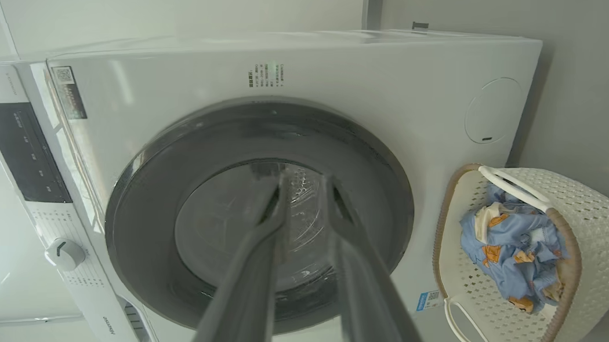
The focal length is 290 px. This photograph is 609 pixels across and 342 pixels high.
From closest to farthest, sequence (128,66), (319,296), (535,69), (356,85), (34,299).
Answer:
(128,66), (356,85), (535,69), (319,296), (34,299)

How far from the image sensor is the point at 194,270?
49.1cm

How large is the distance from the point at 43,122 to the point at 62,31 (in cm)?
68.4

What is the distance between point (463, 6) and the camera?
0.587m

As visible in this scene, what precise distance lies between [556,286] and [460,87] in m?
0.311

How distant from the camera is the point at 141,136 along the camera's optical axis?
35.8 centimetres

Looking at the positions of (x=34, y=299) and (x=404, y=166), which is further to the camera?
(x=34, y=299)

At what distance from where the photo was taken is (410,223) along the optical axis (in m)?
0.463

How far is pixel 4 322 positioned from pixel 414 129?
6.338 ft

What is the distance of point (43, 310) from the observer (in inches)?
49.97

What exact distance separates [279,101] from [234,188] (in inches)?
7.08

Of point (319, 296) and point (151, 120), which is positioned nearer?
point (151, 120)

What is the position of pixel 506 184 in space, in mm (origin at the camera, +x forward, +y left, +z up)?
(355, -247, -16)

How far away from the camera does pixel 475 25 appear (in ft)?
1.836

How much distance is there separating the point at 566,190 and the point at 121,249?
595 mm

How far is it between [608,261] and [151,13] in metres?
1.080

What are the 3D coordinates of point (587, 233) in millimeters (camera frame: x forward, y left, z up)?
(301, -297, -66)

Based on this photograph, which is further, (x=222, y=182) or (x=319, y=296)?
(x=319, y=296)

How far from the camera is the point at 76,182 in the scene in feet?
1.240

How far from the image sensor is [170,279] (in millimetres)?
467

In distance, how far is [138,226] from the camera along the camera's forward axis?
1.294ft

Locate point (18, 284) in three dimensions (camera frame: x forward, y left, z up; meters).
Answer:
(1.173, 1.235, -0.494)

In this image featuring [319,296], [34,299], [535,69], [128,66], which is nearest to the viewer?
[128,66]
